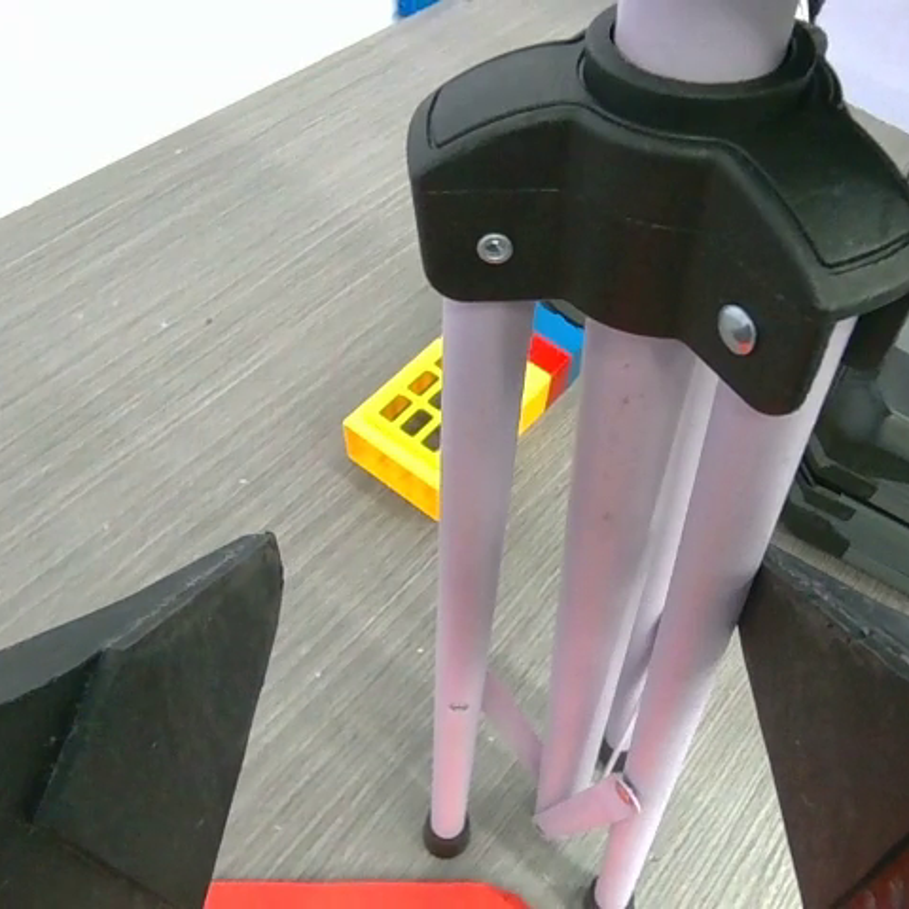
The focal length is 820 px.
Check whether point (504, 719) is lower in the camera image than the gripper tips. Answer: yes
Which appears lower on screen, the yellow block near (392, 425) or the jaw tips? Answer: the jaw tips
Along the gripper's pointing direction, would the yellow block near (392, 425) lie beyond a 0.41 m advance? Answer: no
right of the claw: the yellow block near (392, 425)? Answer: no
